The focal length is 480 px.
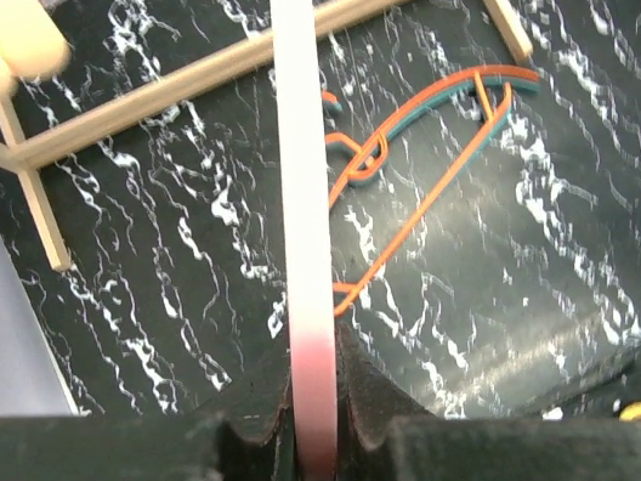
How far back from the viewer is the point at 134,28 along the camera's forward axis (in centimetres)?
60.8

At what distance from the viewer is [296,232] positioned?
84 mm

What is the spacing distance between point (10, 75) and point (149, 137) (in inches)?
17.39

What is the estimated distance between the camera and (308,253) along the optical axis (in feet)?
0.28

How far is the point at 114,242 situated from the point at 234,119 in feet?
0.67

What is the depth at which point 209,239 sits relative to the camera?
1.835ft

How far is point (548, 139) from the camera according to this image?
0.55 metres

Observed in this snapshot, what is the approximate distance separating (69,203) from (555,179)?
0.57m

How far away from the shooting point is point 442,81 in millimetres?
542

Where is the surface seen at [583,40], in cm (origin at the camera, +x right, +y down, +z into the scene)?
(31.0, -23.5, 56.5)

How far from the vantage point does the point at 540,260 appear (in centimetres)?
53.0

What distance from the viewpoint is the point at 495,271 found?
0.53 m

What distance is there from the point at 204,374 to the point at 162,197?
214 mm

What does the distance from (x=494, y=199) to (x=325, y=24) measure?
283mm

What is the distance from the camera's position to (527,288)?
1.727 ft

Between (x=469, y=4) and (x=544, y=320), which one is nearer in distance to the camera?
(x=544, y=320)

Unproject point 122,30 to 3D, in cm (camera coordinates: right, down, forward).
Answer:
(-24.9, -26.2, 60.8)

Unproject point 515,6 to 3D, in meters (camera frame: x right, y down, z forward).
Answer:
(0.234, -0.280, 0.578)

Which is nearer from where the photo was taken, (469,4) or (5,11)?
(5,11)

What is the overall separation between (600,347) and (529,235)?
5.71 inches

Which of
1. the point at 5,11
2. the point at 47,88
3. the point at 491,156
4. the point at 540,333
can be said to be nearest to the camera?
the point at 5,11

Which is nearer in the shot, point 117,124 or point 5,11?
point 5,11

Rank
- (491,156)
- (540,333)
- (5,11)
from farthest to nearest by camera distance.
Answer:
(491,156)
(540,333)
(5,11)
